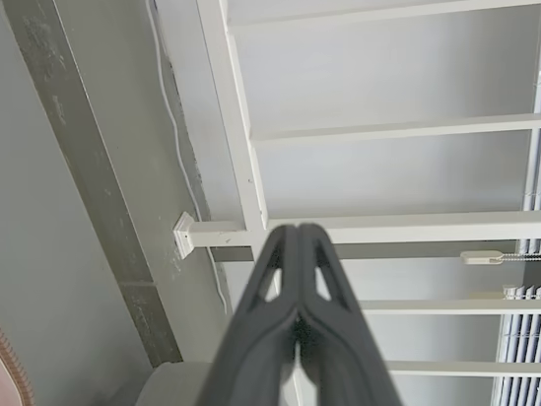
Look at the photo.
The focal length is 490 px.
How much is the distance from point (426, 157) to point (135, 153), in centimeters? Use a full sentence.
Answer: Point (426, 157) and point (135, 153) are 62.7 centimeters apart.
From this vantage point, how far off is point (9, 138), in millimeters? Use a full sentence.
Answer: The estimated depth of point (9, 138) from the camera is 655 millimeters.
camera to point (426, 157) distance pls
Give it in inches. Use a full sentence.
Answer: Along the camera's viewing axis, point (426, 157) is 42.4 inches out.
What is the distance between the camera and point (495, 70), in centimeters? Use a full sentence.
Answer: In this image, the depth of point (495, 70) is roughly 96.8 centimeters.
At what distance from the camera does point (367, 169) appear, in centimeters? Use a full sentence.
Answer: From the viewpoint of this photo, point (367, 169) is 111.6 centimeters away.
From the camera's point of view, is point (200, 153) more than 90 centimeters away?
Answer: yes
